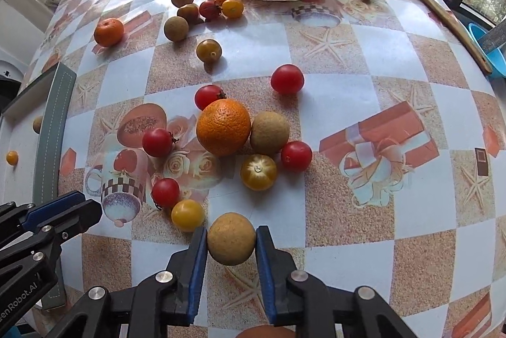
Is the width of the orange near (224, 125) greater than 0.6 inches? Yes or no? -> Yes.
Is the tan round fruit near (230, 235) narrower than 1.9 inches or not? Yes or no? -> Yes.
Take the tan round fruit near (230, 235) as the reference point: in the frame, is the orange near (224, 125) up or down from it? -> up
